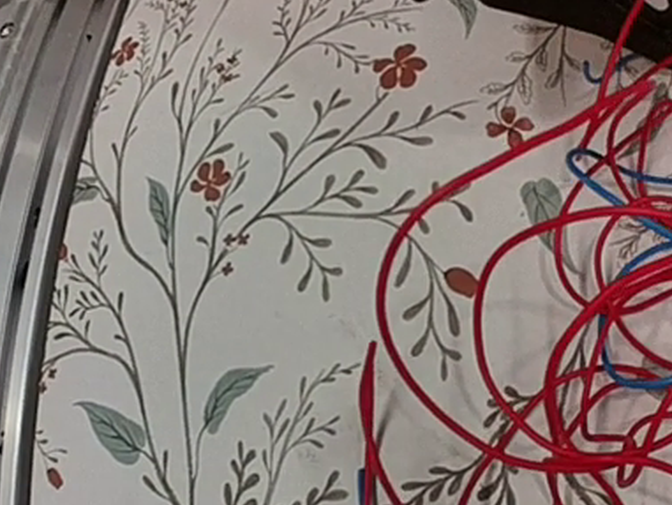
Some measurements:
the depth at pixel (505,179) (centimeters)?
17.9
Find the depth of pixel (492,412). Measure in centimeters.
15.7
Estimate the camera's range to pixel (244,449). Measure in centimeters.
17.3
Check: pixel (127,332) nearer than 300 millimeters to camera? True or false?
true
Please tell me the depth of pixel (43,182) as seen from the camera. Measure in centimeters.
23.9
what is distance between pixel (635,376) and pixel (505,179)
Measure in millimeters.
71
